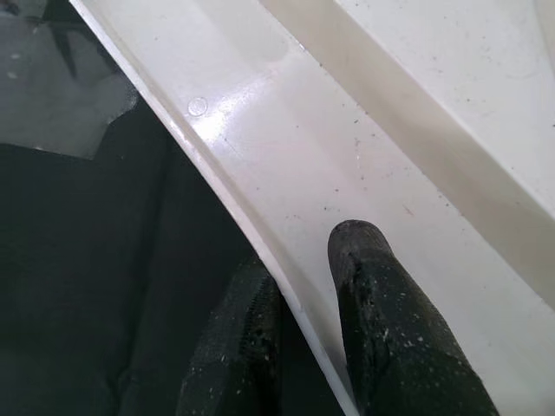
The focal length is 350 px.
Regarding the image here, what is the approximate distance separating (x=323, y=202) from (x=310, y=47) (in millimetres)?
64

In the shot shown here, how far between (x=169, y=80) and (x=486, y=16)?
0.124 m

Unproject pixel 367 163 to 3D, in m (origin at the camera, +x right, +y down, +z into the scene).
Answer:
(0.032, -0.015, 0.127)

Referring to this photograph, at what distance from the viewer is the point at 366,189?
0.411 ft

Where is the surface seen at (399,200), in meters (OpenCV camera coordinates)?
(0.043, -0.001, 0.123)

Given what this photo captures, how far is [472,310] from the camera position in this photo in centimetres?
11.5

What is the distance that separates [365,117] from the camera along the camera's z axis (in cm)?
13.1

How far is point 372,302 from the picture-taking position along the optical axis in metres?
0.065

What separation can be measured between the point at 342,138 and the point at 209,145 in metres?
0.049

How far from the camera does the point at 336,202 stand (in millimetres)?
124

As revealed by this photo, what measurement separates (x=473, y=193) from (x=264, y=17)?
108 millimetres

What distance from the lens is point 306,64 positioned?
13.7 cm

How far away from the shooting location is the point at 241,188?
0.405ft

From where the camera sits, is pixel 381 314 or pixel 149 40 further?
pixel 149 40

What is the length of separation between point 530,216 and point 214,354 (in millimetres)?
111

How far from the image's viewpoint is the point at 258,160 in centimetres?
12.8

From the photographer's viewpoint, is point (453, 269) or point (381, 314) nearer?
point (381, 314)

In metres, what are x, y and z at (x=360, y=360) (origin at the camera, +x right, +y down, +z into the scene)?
(0.015, 0.029, 0.066)

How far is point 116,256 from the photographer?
0.131 m

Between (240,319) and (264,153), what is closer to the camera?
(240,319)
